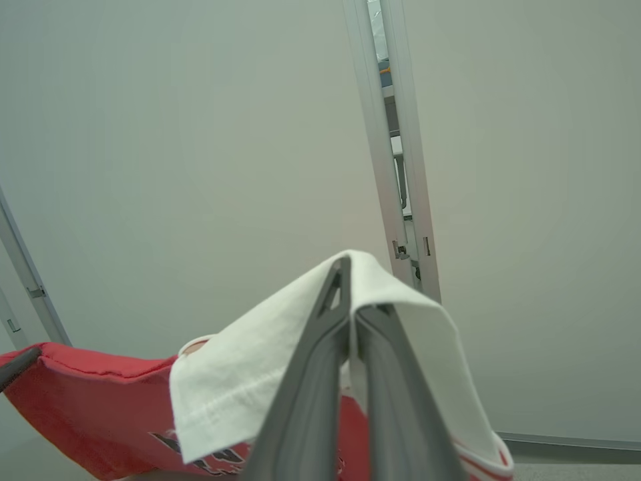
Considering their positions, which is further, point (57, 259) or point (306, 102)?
point (57, 259)

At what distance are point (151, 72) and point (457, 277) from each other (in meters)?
0.690

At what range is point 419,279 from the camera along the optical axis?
23.25 inches

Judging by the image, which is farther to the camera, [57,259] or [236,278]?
[57,259]

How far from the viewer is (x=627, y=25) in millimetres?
390

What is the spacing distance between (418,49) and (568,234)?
36.9 cm

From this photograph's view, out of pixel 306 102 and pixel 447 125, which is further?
pixel 306 102

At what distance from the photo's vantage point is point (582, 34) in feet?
1.348

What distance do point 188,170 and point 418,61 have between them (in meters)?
0.474

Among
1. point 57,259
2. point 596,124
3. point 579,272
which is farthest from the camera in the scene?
point 57,259

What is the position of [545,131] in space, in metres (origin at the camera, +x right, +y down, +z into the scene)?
(0.332, -0.160, 0.459)

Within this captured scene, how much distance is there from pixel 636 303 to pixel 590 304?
6.5cm

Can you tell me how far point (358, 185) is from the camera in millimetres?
577

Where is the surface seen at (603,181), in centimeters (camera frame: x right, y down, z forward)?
(41.5, -8.7, 44.9)

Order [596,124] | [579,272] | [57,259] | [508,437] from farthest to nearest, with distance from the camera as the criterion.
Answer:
[57,259]
[508,437]
[579,272]
[596,124]

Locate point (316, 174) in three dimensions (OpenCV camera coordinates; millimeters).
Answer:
(-6, -118, 595)

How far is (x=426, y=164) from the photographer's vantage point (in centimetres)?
53.3

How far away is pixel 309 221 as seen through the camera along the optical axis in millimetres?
625

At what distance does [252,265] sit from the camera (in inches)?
27.20

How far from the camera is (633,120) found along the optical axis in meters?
0.415

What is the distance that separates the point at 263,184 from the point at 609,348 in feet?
2.188

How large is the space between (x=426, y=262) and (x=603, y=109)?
0.340 metres

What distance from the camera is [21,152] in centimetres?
80.9
